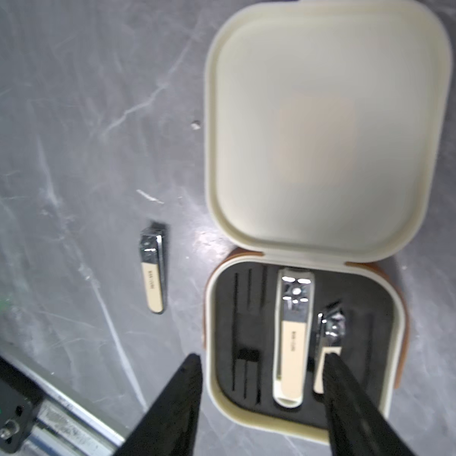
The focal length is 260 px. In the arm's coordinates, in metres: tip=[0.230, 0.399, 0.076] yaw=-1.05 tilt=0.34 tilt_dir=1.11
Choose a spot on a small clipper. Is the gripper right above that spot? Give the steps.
Small clipper: at (331, 331)
Spot straight below the gripper: (266, 301)
Offset right in the image ~ 0.036 m
Offset up in the image ~ -0.013 m
Image right, in the arm's axes = (cos(yaw), sin(yaw)) = (cos(-1.05), sin(-1.05)) = (0.498, -0.867)
Image up, in the arm's axes = (-sin(yaw), cos(yaw)) = (0.867, 0.498)
Move = offset right * image right + offset up * image up = 0.036 * (0.498, -0.867) + (-0.013) * (0.867, 0.498) = (0.007, -0.038) m
New position = tip + move = (0.230, 0.399) + (0.007, -0.038) = (0.237, 0.361) m
Length of the move = sqrt(0.007**2 + (-0.038)**2) = 0.039 m
Lined up (within 0.02 m)? 0.039 >= 0.02, so no
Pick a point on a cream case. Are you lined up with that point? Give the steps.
Cream case: at (325, 138)
Spot straight below the gripper: (266, 301)
Offset right in the image ~ 0.028 m
Offset up in the image ~ 0.084 m
Image right, in the arm's axes = (cos(yaw), sin(yaw)) = (cos(-1.05), sin(-1.05)) = (0.498, -0.867)
Image up, in the arm's axes = (-sin(yaw), cos(yaw)) = (0.867, 0.498)
Move = offset right * image right + offset up * image up = 0.028 * (0.498, -0.867) + 0.084 * (0.867, 0.498) = (0.087, 0.018) m
New position = tip + move = (0.230, 0.399) + (0.087, 0.018) = (0.317, 0.417) m
Length of the move = sqrt(0.087**2 + 0.018**2) = 0.089 m
Lined up (within 0.02 m)? 0.089 >= 0.02, so no
